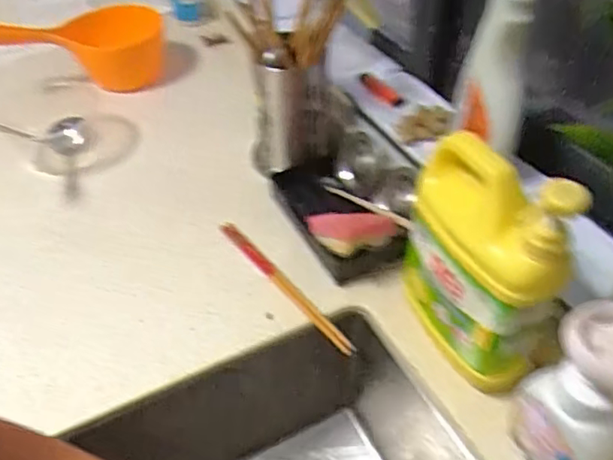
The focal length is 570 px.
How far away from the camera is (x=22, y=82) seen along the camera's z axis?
96.1cm

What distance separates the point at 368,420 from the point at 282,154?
38.2 centimetres

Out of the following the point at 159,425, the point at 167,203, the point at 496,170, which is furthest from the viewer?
the point at 167,203

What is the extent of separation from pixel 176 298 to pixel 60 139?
0.348 meters

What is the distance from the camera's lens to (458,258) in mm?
480

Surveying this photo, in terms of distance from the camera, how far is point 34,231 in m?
0.745

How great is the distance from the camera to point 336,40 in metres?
0.916

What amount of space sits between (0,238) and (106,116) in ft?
0.893

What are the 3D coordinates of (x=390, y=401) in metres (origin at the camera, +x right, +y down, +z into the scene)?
(0.111, 0.227, 0.765)

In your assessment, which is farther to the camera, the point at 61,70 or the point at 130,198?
the point at 61,70

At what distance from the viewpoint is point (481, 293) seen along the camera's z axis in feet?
1.575

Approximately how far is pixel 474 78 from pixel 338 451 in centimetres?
48.8

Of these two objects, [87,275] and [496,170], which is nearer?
[496,170]

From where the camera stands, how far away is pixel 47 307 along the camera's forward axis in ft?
2.238

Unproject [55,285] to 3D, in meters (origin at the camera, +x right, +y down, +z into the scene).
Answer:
(-0.309, 0.069, 0.700)

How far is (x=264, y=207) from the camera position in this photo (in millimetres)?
742

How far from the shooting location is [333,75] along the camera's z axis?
912mm

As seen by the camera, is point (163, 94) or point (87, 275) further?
point (163, 94)

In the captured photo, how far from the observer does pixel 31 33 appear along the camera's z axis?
0.851 m

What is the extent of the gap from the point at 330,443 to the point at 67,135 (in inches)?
22.72

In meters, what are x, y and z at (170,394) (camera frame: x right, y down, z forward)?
(-0.141, 0.170, 0.591)

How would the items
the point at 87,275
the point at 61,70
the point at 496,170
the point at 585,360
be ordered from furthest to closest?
the point at 61,70 → the point at 87,275 → the point at 496,170 → the point at 585,360

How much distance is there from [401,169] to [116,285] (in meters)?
0.376
